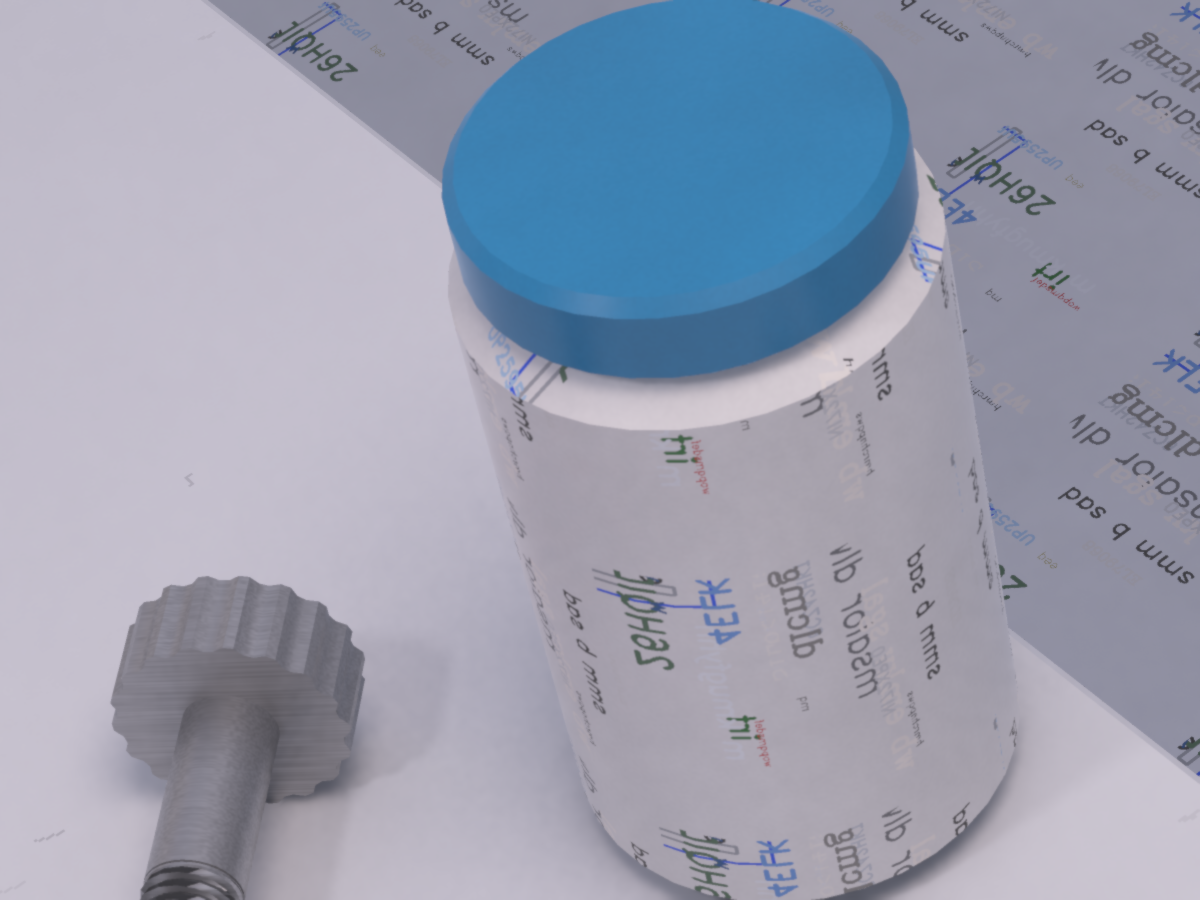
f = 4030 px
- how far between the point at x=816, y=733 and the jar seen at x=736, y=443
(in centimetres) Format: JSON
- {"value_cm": 6.1}
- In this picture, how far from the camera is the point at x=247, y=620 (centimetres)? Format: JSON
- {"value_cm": 62.4}
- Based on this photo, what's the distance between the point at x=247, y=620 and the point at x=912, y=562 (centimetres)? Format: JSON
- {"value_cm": 11.4}
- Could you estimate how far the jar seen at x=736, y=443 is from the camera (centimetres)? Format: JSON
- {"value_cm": 53.6}
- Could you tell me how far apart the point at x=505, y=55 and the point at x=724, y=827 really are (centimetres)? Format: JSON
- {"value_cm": 163.1}
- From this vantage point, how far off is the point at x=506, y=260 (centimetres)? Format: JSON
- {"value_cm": 53.3}
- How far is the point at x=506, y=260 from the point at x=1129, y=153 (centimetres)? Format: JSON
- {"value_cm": 155.8}
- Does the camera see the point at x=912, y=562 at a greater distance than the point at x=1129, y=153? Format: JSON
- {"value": false}
